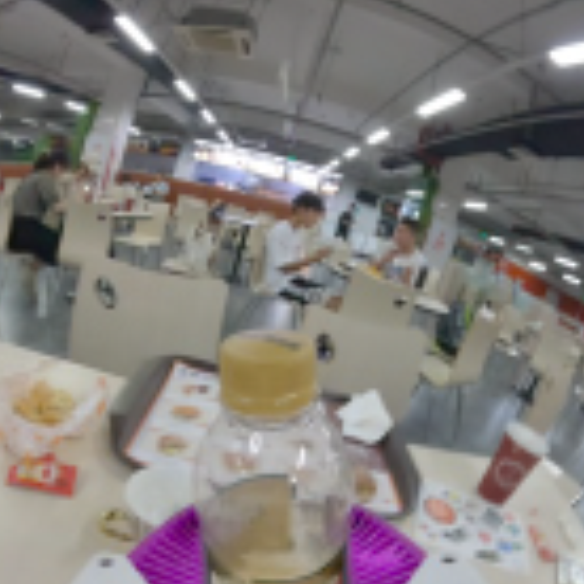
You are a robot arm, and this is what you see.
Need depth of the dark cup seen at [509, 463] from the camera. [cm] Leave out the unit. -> 45.4
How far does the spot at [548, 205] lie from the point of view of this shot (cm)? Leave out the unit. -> 546.8
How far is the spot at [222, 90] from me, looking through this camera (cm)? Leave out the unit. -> 612.3
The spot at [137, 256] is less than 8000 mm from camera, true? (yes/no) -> yes
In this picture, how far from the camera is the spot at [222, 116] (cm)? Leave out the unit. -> 679.8
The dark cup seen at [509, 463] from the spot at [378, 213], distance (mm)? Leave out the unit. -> 7107
